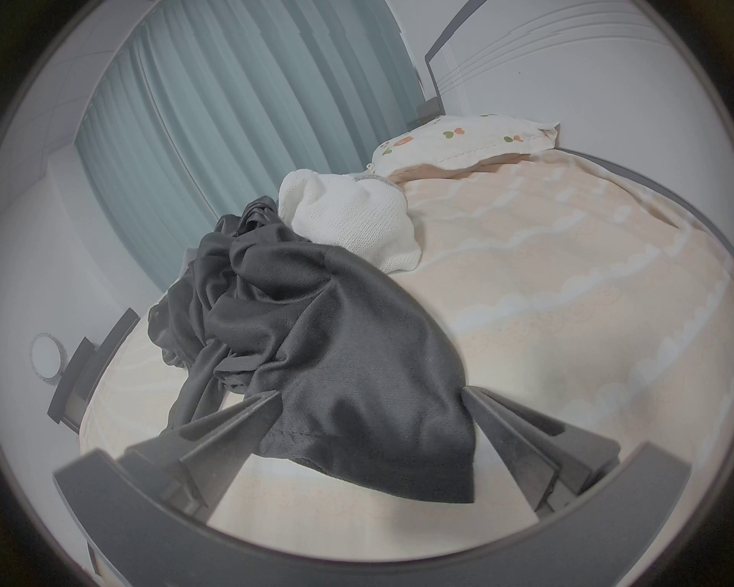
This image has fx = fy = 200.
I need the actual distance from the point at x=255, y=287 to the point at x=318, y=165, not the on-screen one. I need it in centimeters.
About 129.1 centimetres
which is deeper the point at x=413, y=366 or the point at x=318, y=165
The point at x=318, y=165
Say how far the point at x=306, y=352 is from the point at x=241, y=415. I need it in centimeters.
About 6.8 centimetres
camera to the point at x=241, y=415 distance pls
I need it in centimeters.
About 6.4 centimetres
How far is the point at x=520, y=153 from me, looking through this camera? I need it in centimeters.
About 28.3 centimetres
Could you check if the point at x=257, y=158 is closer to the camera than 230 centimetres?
Yes
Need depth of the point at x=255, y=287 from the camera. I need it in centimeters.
About 17.5 centimetres
